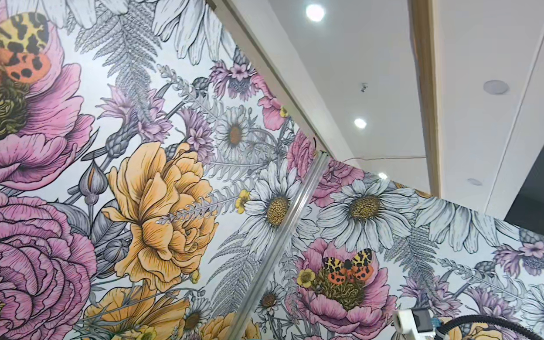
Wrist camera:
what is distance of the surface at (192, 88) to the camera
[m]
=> 0.619
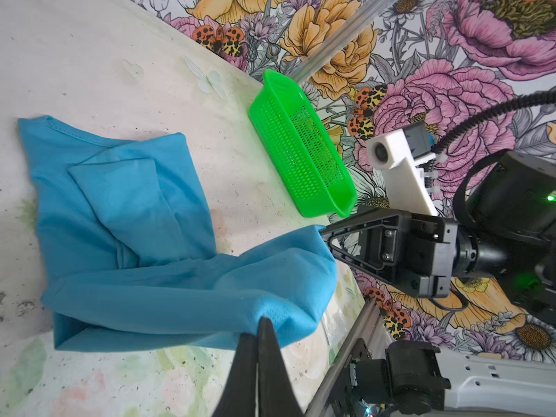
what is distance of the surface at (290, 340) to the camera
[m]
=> 0.110
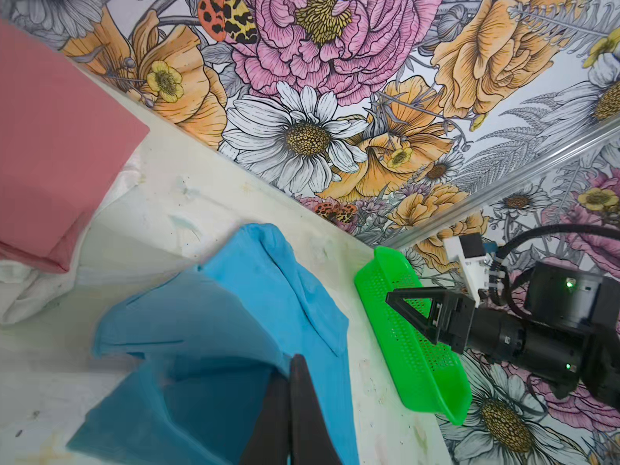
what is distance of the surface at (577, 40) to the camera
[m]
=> 0.530
